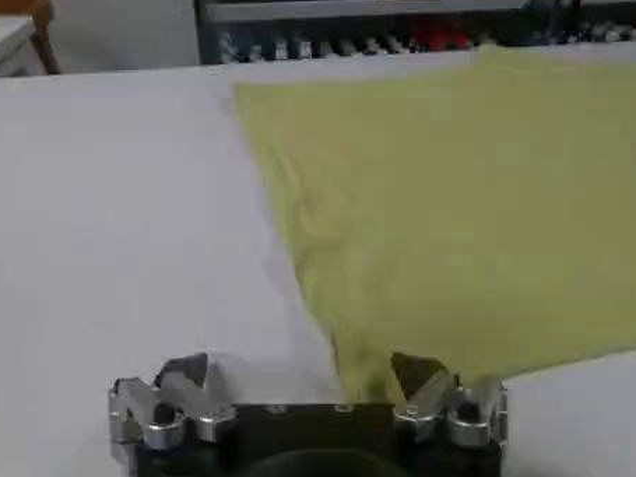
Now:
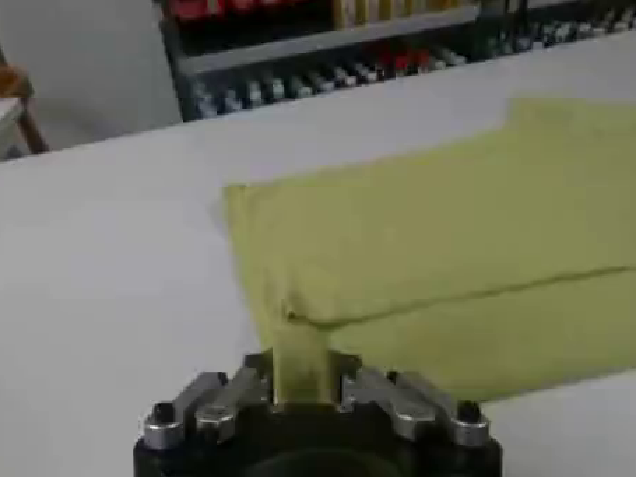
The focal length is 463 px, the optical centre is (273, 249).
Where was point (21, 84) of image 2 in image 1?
[42, 7]
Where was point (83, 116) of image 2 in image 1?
[103, 52]
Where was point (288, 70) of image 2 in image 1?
[319, 36]
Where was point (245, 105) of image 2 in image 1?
[269, 60]
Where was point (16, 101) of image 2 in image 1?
[29, 20]
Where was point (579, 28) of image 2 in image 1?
[632, 34]
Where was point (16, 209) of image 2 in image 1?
[3, 126]
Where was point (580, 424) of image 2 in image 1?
[542, 436]
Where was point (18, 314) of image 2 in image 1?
out of view
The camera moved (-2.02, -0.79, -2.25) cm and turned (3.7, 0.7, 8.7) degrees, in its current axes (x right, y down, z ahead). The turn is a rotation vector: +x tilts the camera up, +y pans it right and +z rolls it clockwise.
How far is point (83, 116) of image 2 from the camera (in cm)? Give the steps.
Match in image 1: (103, 52)
Lens distortion: small
Without the rotation = (103, 52) rotated by (-3.7, -0.7, -8.7) degrees = (75, 113)
Parallax in x = 75 - 83 = -8 px, too small to triangulate
Estimated depth ~ 184.1 cm
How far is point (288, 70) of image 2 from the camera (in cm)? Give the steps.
Match in image 1: (319, 36)
Lens distortion: small
Without the rotation = (319, 36) rotated by (-3.7, -0.7, -8.7) degrees = (283, 67)
Parallax in x = 283 - 288 = -5 px, too small to triangulate
Estimated depth ~ 154.7 cm
